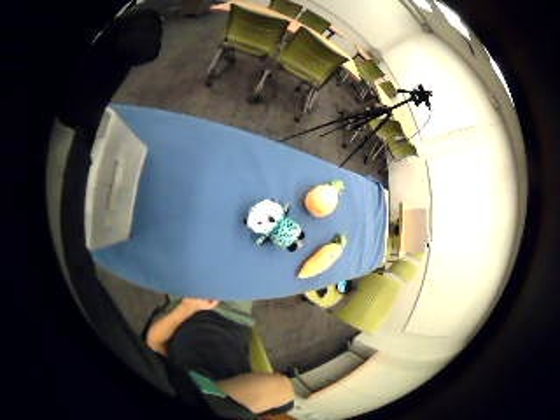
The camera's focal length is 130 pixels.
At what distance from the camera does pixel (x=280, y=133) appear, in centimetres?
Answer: 120.5 centimetres
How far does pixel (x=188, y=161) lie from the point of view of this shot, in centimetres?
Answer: 25.4 centimetres
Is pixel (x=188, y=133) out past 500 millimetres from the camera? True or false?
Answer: false
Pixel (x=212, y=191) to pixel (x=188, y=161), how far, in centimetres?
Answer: 9.3 centimetres
